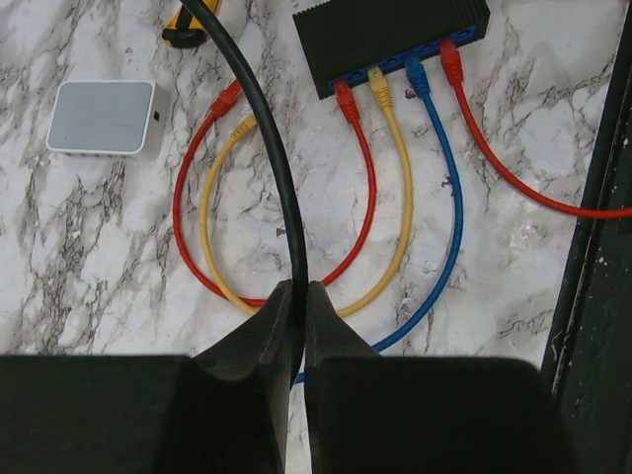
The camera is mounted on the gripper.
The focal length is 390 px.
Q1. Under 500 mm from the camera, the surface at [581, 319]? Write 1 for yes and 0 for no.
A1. 1

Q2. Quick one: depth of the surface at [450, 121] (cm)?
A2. About 30.2 cm

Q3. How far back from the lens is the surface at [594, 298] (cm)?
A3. About 26.1 cm

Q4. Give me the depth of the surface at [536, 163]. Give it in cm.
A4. About 28.4 cm

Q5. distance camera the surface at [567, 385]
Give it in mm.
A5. About 257 mm

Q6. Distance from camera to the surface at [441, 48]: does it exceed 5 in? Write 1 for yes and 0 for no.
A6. 1

